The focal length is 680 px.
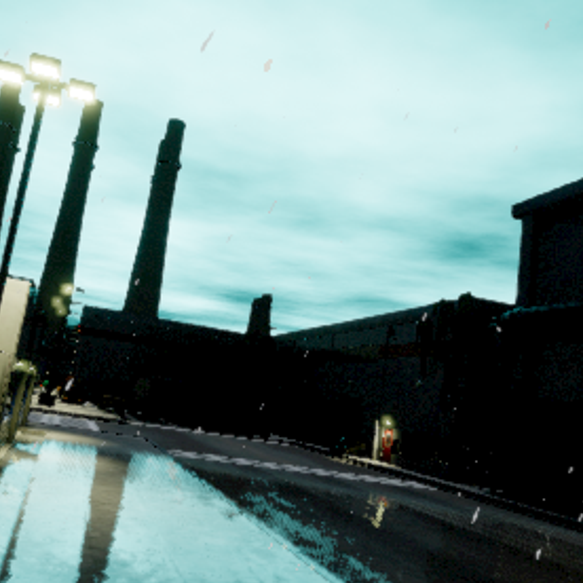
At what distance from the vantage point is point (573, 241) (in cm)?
3499

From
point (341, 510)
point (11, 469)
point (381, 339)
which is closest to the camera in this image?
point (11, 469)

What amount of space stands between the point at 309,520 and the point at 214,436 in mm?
36333

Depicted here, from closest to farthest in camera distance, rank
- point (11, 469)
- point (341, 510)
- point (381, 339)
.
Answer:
point (11, 469)
point (341, 510)
point (381, 339)

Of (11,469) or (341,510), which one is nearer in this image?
(11,469)

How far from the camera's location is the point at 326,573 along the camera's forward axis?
11.5m

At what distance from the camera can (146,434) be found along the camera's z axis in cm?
4386

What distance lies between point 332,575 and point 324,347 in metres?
52.7

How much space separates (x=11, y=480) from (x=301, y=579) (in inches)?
373

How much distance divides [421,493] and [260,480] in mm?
9530

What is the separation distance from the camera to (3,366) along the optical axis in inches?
676

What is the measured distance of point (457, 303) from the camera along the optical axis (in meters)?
43.1

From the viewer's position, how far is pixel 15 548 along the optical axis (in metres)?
9.88

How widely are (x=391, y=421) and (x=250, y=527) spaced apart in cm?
3524

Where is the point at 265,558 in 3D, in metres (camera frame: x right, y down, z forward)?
(-0.51, 4.66, 11.99)

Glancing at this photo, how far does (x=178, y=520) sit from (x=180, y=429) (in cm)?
4261

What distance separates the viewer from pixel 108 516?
13.4 meters

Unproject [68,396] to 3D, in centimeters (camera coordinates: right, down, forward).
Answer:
(-2324, 1076, 6879)

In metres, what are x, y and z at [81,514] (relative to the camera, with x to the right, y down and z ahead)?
(-4.16, 4.36, 13.15)

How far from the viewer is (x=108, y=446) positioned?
28.0m

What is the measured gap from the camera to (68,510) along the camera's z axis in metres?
13.4
